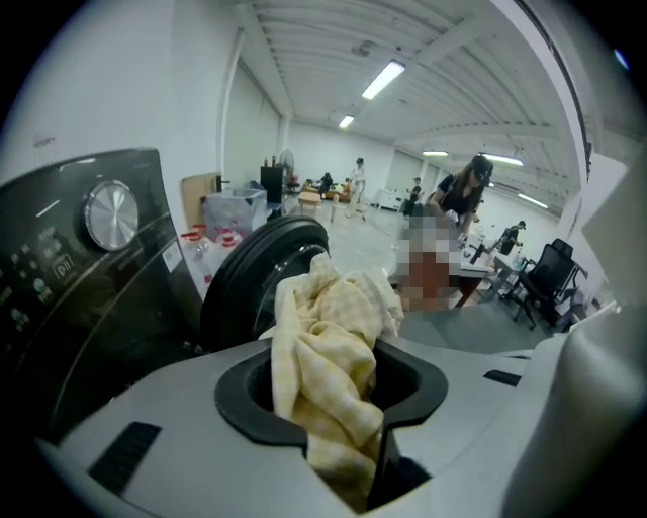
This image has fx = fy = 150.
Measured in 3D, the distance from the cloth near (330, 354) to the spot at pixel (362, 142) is 630 centimeters.
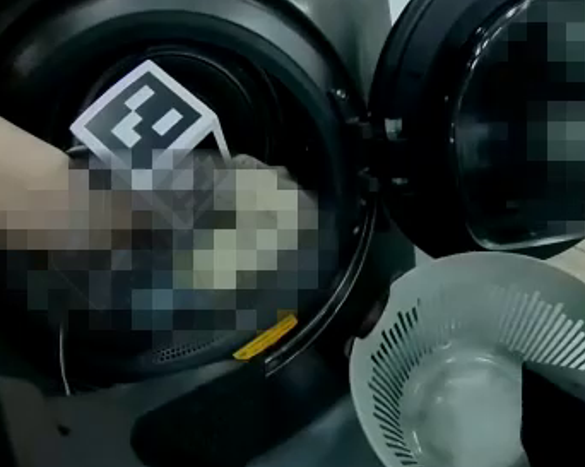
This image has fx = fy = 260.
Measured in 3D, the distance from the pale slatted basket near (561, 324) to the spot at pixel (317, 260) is 39 centimeters.
